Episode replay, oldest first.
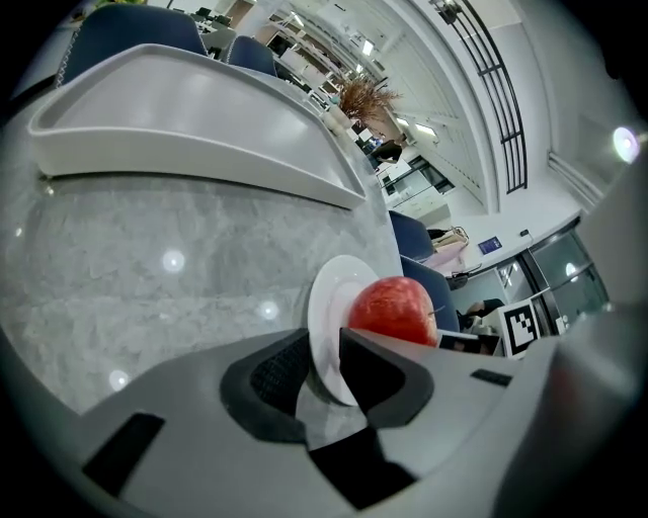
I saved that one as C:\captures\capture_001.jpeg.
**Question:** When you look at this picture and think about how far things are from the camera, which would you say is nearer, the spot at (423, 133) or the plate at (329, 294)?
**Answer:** the plate at (329, 294)

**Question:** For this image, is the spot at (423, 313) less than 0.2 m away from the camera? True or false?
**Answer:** true

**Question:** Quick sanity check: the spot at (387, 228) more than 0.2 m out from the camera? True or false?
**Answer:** true

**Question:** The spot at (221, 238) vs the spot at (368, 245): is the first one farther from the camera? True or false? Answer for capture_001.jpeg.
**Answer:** false

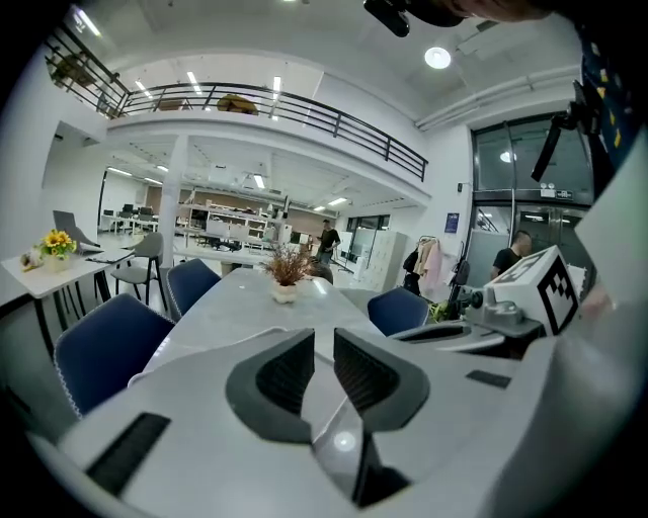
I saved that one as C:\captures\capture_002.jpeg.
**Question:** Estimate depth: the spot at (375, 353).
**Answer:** approx. 0.065 m

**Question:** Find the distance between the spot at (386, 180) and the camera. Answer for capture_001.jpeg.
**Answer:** approx. 4.996 m

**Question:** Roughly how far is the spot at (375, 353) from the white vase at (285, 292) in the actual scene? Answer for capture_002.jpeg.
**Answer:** approx. 0.583 m

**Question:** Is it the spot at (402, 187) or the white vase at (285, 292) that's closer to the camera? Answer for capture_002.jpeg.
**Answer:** the white vase at (285, 292)

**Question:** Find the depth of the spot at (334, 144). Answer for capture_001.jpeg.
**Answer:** approx. 0.289 m

